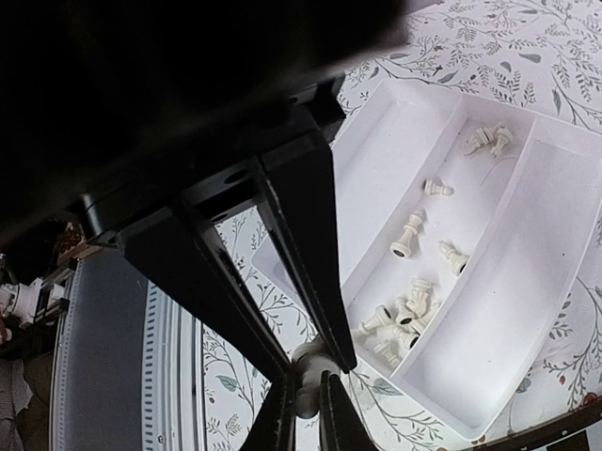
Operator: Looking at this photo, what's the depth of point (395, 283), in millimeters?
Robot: 271 millimeters
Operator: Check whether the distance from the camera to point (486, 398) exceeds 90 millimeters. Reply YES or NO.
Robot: YES
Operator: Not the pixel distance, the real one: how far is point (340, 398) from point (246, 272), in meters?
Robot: 0.305 meters
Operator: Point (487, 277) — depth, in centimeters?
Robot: 23.0 centimeters
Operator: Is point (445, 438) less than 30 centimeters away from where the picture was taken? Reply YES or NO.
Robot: YES
